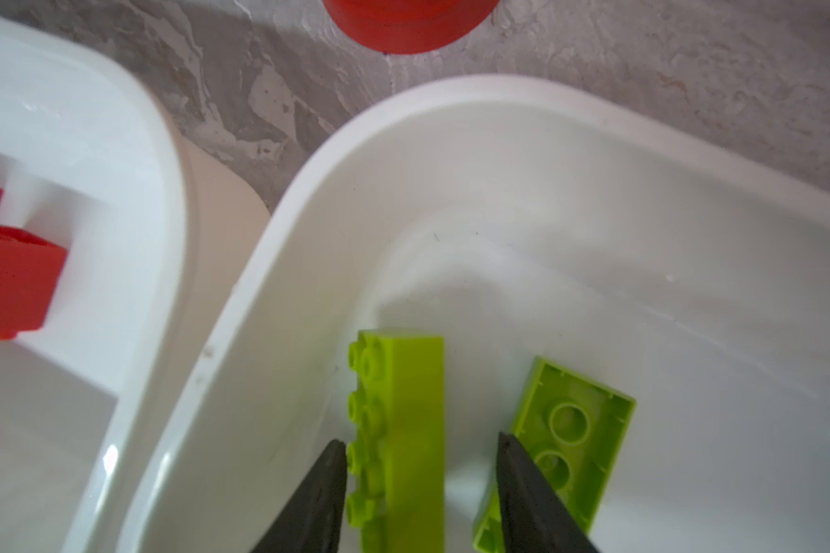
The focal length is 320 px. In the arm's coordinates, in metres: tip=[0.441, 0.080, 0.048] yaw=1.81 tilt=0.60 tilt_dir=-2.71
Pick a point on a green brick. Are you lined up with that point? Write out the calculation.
Green brick: at (412, 389)
Where the gripper would land, going straight down: (425, 452)
Offset right in the picture ≈ -0.004 m
Offset up in the picture ≈ 0.017 m
Picture right, in the arm's axes = (cos(yaw), sin(yaw)) = (cos(1.81), sin(1.81)) = (-0.237, 0.972)
Picture up, in the arm's axes = (-sin(yaw), cos(yaw)) = (-0.972, -0.237)
Move = offset right × picture right + offset up × picture up = -0.004 × (-0.237, 0.972) + 0.017 × (-0.972, -0.237) = (-0.016, -0.008) m
New position = tip + move = (0.441, 0.080) + (-0.016, -0.008) = (0.425, 0.072) m
Length of the move = √((-0.016)² + (-0.008)²) = 0.018 m
Lined up (within 0.02 m)? 0.018 < 0.02, so yes
